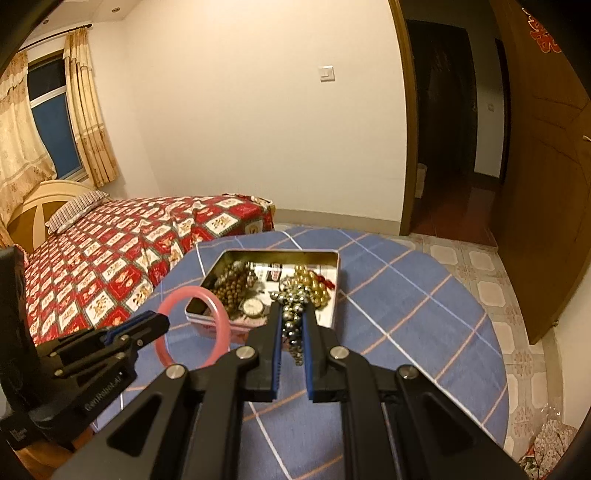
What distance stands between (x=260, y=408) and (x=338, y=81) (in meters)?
1.425

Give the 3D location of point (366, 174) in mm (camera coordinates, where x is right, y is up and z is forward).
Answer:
(481, 482, 1283)

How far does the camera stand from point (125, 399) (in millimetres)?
189

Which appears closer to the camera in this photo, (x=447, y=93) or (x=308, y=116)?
(x=308, y=116)

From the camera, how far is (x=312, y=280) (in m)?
0.309

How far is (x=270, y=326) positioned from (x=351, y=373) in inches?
1.65

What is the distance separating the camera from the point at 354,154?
1.240 meters

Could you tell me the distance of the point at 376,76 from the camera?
894mm

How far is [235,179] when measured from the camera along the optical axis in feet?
5.566

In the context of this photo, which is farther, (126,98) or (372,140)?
(126,98)

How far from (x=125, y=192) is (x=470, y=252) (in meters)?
3.066

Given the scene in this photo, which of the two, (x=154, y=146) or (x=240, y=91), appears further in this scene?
(x=154, y=146)

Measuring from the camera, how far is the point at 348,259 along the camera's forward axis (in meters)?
0.382

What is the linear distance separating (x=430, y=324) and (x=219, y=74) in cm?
179.1

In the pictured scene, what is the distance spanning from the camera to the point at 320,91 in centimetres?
107.2

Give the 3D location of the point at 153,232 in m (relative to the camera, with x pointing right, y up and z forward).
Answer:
(-0.409, 0.061, 0.594)

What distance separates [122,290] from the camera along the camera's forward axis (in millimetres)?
398

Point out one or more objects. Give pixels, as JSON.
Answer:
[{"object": "silver bead chain", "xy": [294, 314]}]
